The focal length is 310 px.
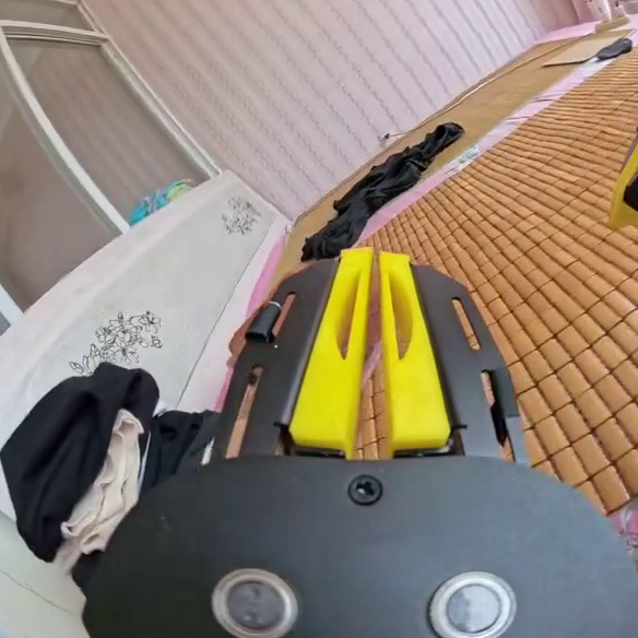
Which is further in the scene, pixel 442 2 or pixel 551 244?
pixel 442 2

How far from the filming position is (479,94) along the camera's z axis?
1152mm

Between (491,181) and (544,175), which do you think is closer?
(544,175)

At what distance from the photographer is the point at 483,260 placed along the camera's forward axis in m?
0.476

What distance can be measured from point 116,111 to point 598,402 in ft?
8.941

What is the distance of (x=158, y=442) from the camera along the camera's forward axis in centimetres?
37.8

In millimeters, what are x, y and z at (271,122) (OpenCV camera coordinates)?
(-356, -1233, 1709)

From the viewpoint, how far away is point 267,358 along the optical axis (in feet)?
0.275

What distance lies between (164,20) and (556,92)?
2.322 m

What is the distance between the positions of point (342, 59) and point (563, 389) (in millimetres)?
2029

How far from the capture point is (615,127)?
35.0 centimetres

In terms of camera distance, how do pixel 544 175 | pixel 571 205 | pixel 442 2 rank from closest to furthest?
pixel 571 205 → pixel 544 175 → pixel 442 2

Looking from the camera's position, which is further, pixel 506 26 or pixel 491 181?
pixel 506 26

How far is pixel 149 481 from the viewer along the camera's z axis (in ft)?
1.101

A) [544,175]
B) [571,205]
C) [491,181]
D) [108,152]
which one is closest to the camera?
[571,205]

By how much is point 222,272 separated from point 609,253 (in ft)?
4.168

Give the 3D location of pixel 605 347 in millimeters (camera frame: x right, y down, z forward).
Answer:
(299, 51, 236)

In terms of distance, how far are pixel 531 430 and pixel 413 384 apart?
0.931 ft

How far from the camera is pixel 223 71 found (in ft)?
4.912

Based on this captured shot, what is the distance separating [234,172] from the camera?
1.937 meters

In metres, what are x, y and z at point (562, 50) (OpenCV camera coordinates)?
(1.137, -1.238, 0.750)

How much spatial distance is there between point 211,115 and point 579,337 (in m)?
2.211

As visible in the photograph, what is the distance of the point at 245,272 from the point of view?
1.377m
